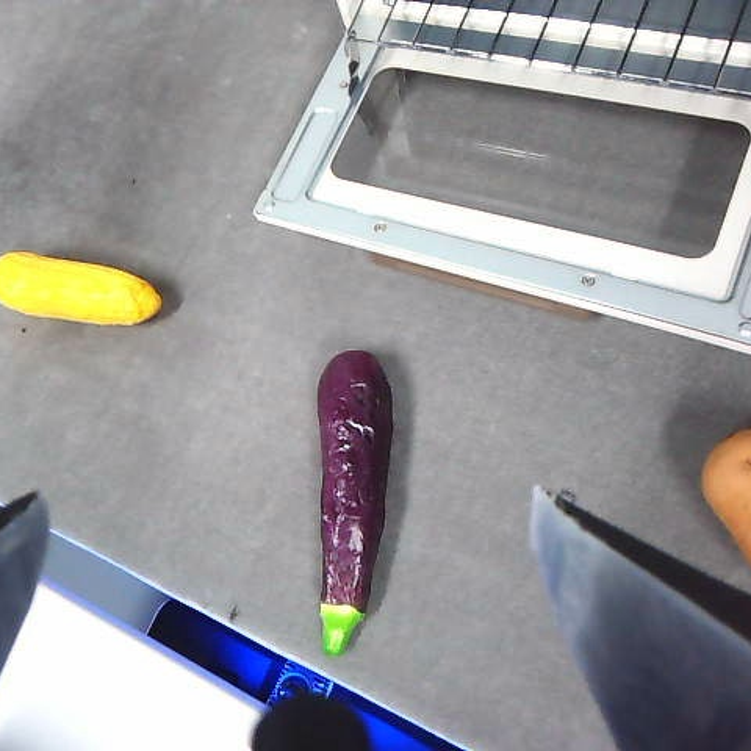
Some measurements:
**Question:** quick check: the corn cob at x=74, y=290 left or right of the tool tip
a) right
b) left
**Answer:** b)

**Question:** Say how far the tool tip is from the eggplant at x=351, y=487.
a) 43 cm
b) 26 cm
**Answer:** b)

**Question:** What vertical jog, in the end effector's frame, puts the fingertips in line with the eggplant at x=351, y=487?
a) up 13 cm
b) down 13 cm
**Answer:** b)

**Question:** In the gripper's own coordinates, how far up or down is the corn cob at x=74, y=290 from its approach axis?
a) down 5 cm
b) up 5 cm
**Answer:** a)

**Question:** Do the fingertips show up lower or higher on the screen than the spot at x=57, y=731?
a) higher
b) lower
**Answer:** a)

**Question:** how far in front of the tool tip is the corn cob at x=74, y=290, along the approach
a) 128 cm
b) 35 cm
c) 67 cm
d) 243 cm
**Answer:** b)

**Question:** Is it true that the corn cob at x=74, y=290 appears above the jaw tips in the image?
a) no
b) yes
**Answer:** b)

